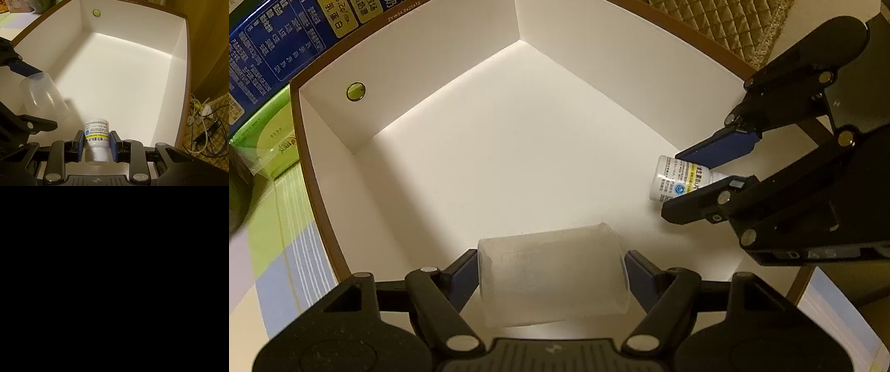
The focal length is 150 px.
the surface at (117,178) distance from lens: 57 millimeters
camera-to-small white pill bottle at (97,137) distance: 130 millimeters
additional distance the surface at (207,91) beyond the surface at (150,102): 447 millimeters
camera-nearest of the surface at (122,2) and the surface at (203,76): the surface at (122,2)
